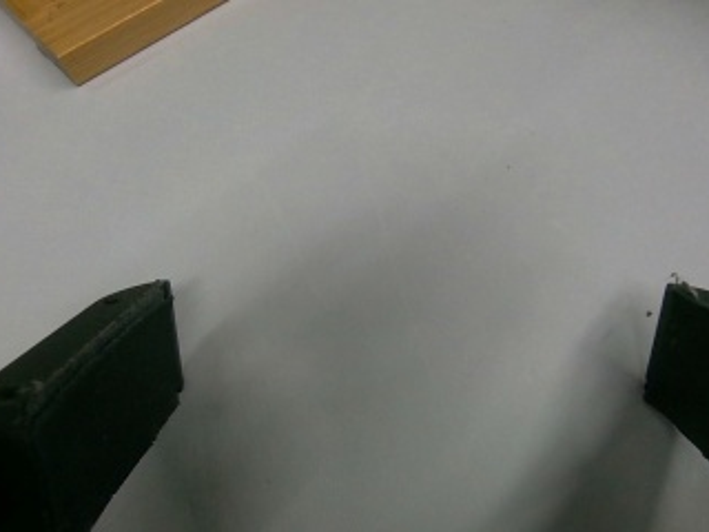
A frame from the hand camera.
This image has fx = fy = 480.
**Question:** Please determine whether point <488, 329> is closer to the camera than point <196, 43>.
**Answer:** Yes.

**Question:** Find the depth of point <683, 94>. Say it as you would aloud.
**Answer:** One hundred thirty-three millimetres.

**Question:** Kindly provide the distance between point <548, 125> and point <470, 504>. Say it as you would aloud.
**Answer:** Ninety-seven millimetres.

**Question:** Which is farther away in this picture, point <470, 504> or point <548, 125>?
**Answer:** Point <548, 125>.

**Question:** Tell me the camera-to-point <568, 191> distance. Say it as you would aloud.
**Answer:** One hundred twenty millimetres.

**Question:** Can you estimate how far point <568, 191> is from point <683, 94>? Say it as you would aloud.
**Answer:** Fifty-one millimetres.

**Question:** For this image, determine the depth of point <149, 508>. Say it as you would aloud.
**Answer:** Ninety millimetres.

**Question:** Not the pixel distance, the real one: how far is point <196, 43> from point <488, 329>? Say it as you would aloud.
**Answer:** One hundred eighteen millimetres.

